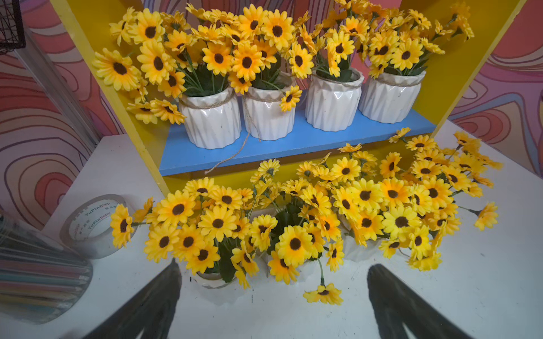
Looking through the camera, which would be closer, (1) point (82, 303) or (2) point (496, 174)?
(1) point (82, 303)

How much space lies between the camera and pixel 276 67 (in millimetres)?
262

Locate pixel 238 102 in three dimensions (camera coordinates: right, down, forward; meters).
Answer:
(-0.056, -0.100, 0.313)

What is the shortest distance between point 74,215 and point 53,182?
21.0 centimetres

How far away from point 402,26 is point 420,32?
42 millimetres

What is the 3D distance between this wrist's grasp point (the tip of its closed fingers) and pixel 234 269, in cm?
16.0

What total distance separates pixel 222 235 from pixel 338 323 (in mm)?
219

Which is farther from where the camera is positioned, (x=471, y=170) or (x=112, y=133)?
(x=112, y=133)

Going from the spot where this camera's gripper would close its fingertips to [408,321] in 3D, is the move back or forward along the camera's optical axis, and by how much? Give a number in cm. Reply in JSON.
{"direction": "back", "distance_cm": 2.8}

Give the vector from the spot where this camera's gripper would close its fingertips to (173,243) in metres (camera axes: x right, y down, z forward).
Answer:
(-0.103, 0.024, 0.100)

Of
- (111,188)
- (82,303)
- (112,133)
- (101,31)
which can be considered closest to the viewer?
(101,31)

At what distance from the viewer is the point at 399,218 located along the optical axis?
22.9cm

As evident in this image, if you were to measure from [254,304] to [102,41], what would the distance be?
0.353 meters

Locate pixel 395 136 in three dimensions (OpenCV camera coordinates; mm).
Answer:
(211, -49, 326)

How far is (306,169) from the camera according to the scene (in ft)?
1.066

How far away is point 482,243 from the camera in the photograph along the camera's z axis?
1.140 ft

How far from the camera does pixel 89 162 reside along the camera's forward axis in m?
0.492

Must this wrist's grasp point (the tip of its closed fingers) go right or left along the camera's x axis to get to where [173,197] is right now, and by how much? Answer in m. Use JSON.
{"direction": "left", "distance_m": 0.103}

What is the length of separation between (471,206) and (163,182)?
1.969ft

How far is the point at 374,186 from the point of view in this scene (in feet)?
0.749

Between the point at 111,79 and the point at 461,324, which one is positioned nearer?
the point at 111,79

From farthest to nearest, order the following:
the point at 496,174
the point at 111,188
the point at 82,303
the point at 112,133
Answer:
the point at 112,133 → the point at 496,174 → the point at 111,188 → the point at 82,303

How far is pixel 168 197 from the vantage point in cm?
19.4

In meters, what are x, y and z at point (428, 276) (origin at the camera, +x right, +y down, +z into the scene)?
(0.255, 0.168, 0.310)

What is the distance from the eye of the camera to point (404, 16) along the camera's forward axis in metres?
0.289

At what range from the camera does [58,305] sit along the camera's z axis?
0.869 ft

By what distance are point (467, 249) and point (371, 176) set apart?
232 millimetres
